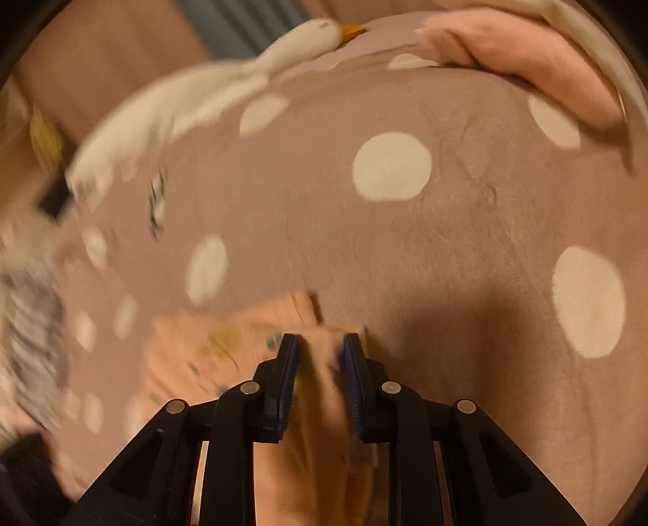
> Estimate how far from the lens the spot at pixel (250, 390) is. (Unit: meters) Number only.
0.078
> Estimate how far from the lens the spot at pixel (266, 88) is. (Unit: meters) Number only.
0.241
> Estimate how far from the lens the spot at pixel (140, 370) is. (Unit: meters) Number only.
0.201
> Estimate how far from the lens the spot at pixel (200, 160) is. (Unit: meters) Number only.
0.245
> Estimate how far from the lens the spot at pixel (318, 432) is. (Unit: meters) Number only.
0.104
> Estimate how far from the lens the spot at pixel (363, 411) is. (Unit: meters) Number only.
0.073
